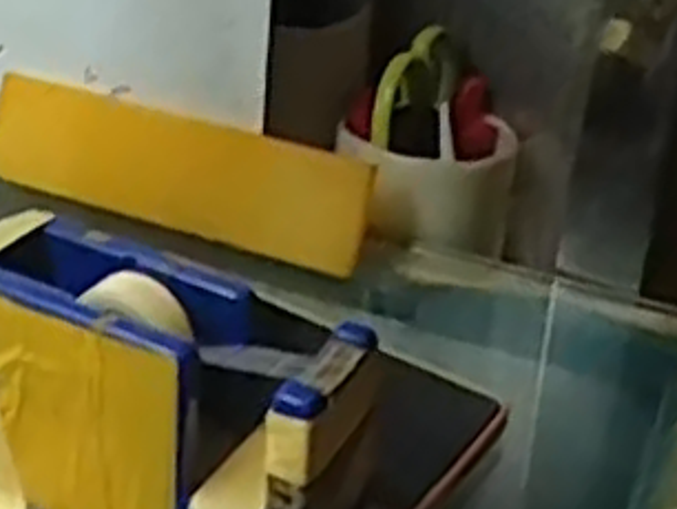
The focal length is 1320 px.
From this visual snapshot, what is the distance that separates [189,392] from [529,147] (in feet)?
1.034

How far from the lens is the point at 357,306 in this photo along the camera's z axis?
611 millimetres

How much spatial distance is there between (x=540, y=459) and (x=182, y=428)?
0.264 m

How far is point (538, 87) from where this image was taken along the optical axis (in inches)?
24.63

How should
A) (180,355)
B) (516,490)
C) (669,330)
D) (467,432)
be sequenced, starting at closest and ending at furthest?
(180,355) < (467,432) < (669,330) < (516,490)

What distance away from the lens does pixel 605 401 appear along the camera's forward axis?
57.2 centimetres

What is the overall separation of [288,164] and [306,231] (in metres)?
0.030

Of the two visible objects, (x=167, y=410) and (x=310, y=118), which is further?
(x=310, y=118)

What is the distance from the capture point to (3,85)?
62.0 centimetres

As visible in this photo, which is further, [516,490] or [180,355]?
[516,490]

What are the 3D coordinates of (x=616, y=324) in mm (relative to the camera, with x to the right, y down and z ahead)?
(116, 29, 565)

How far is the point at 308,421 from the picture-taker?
35.9cm

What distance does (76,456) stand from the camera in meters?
0.407

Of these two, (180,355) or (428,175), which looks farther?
(428,175)

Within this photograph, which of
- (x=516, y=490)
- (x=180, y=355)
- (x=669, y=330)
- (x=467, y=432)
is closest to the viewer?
(x=180, y=355)

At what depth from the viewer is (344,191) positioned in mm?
563

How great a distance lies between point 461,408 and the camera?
0.493 metres

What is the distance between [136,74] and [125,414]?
250 mm

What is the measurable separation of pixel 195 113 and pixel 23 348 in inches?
8.71

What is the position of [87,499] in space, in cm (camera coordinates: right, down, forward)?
(-7.8, 7.6, 41.3)

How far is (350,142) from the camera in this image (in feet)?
2.004

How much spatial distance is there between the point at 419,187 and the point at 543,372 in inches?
3.81

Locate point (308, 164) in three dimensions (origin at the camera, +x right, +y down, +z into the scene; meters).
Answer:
(-0.013, -0.039, 0.567)
